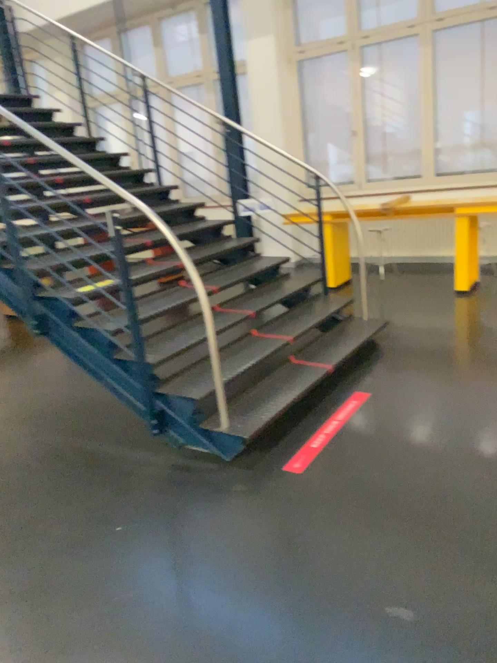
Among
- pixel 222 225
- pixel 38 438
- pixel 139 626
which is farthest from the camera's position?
pixel 222 225

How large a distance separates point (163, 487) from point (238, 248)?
2449 mm

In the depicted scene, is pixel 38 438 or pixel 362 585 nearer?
pixel 362 585

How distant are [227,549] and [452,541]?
899mm

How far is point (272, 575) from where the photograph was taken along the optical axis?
207cm

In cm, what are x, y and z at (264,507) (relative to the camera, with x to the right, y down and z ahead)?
(8, 83, 247)

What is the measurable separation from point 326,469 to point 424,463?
1.57 feet

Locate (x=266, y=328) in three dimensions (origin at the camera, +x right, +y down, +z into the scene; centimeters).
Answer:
(14, 3, 396)

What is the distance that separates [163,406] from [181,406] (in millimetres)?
121

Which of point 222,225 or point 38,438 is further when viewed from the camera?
point 222,225

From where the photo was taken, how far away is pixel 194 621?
1.89m

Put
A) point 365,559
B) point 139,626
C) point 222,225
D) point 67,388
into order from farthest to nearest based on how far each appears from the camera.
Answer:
1. point 222,225
2. point 67,388
3. point 365,559
4. point 139,626

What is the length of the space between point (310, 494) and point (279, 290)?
7.33 feet

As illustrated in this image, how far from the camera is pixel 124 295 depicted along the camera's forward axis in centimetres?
295

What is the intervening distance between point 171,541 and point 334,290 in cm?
298

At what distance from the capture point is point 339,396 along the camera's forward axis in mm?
3512

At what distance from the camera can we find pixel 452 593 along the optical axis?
189 centimetres

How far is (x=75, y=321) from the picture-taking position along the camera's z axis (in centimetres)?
332

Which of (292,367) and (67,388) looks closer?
(292,367)

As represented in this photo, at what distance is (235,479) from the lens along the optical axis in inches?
107

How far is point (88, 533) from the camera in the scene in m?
2.45

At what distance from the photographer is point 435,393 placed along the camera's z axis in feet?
11.1

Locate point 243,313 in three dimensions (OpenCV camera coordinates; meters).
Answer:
(-0.03, -0.08, 3.96)
